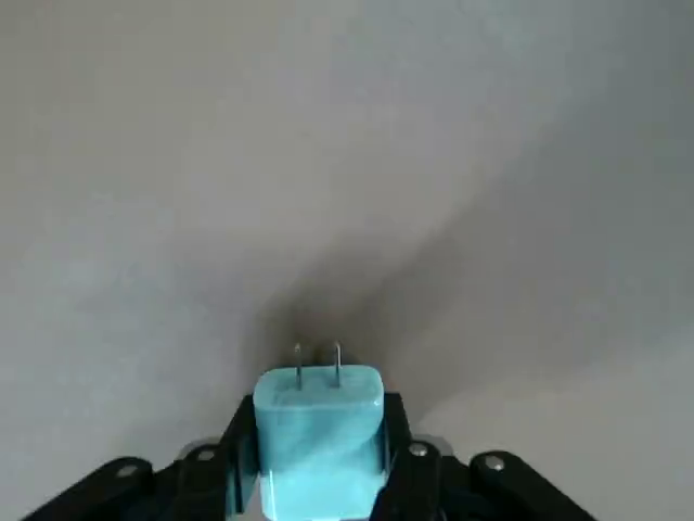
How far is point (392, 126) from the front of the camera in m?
0.15

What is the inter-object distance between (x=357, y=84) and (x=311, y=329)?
0.296 feet

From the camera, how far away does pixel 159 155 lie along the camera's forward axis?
0.488 feet

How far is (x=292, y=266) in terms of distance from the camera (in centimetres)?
15.6

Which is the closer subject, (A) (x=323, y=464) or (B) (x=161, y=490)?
(B) (x=161, y=490)

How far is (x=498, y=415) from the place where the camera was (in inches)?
6.60

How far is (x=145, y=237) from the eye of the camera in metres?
0.15

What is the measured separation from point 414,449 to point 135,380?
11.7cm

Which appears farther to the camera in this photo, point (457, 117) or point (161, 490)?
point (457, 117)

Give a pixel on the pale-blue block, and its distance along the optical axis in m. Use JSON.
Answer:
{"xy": [322, 445], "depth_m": 0.127}

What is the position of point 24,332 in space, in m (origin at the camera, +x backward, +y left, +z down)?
(-0.162, 0.126, 0.027)

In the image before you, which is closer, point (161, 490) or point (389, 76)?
point (161, 490)

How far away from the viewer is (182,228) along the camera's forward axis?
0.15 m

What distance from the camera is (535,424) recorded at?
0.17 metres

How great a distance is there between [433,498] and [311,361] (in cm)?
8.7

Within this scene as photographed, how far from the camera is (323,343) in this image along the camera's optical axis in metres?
0.16

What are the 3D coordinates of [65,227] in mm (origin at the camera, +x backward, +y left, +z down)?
(-154, 105, -13)

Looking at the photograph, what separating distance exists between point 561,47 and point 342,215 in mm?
93
